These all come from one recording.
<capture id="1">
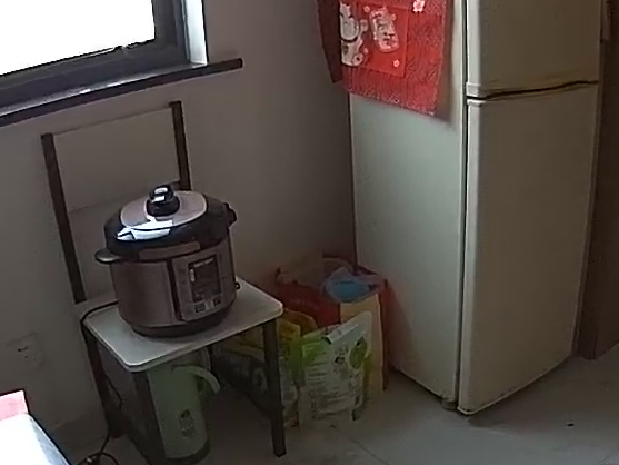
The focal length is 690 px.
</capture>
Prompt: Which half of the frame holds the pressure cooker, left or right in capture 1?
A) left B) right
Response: A

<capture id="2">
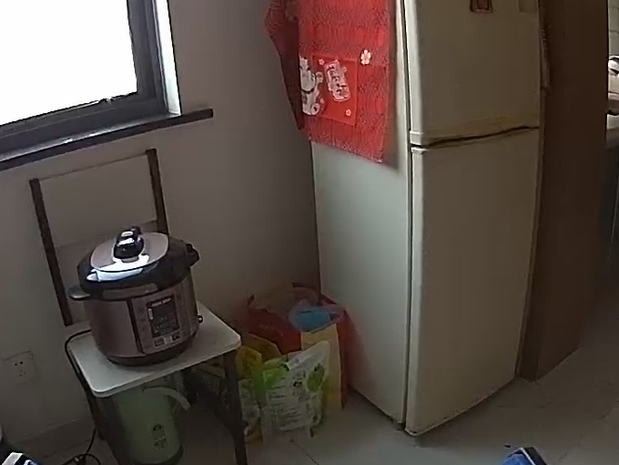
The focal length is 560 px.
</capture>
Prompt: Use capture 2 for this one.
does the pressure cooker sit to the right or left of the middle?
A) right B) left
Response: B

